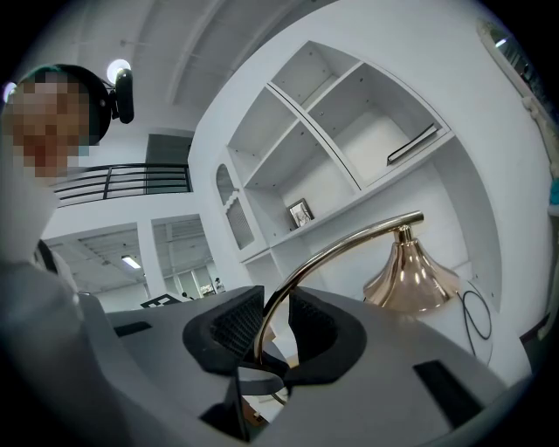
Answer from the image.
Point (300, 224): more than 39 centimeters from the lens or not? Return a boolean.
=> true
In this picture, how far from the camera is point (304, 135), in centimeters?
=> Point (304, 135) sits about 45.9 centimeters away.
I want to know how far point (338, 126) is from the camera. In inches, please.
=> Point (338, 126) sits about 18.2 inches away.
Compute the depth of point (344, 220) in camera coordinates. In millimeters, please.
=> 572 millimeters, roughly.
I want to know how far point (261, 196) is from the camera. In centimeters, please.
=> Its depth is about 67.6 centimeters.
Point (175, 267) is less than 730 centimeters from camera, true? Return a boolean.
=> true
